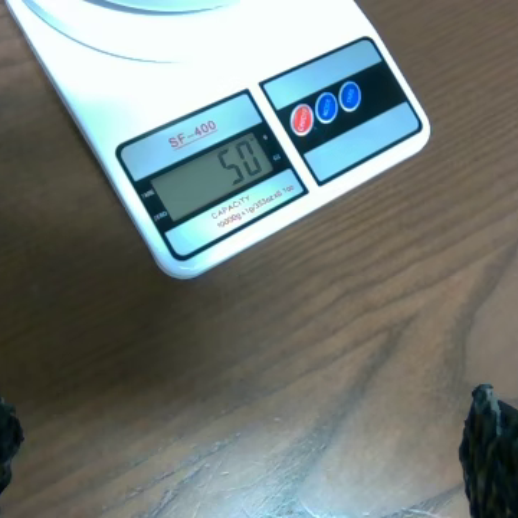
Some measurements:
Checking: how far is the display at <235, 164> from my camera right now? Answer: around 204 mm
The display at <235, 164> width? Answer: around 20 mm
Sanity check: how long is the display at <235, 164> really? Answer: around 50 mm
